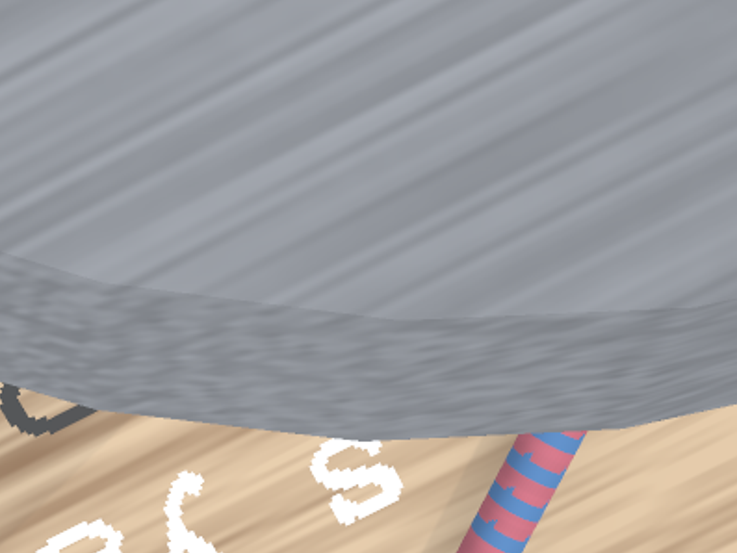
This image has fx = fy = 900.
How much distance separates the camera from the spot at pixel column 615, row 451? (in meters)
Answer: It's 0.140 meters away.
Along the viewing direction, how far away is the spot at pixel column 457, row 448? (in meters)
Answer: I'd say 0.137 meters.
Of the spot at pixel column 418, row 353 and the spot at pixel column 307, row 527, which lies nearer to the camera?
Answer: That would be the spot at pixel column 418, row 353.
